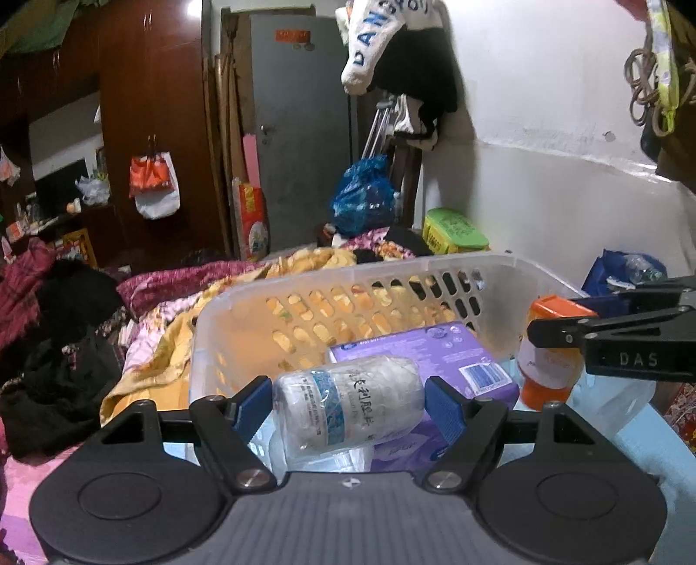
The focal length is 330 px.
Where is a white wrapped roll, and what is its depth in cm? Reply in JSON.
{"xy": [350, 404], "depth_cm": 13.1}
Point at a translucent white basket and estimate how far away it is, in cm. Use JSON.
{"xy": [304, 278], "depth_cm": 23.6}
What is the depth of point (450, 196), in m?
1.27
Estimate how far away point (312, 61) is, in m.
1.92
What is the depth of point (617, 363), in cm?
10.7
